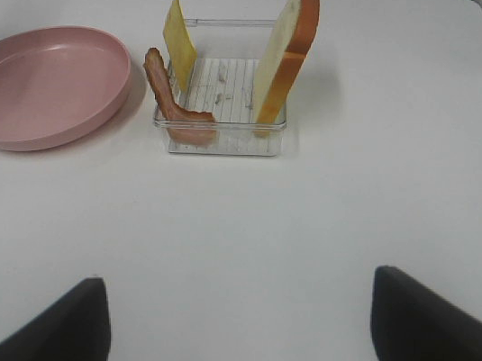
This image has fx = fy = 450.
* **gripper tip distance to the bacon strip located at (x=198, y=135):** 34 centimetres
